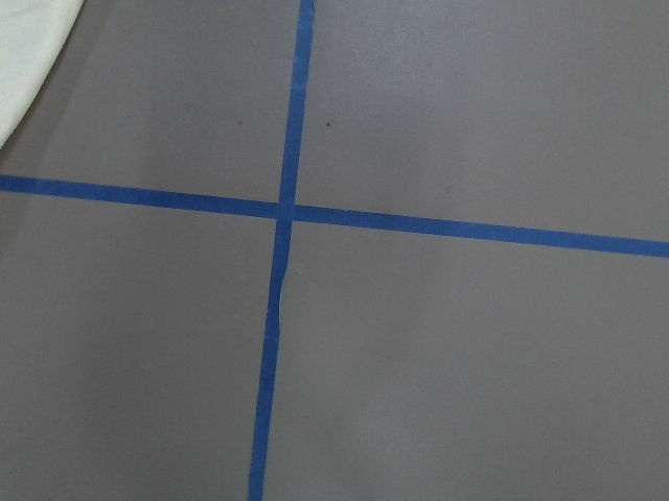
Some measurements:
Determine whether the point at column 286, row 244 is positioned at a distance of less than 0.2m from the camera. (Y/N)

N

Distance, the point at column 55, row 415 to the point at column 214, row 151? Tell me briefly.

approx 0.191m

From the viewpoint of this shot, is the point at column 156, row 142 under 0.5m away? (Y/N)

Y

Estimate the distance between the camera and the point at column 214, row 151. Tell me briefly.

0.300m, roughly.

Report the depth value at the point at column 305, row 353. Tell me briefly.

Its depth is about 0.304m.

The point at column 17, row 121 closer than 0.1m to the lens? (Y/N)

N

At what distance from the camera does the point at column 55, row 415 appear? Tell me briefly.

Looks like 0.299m.

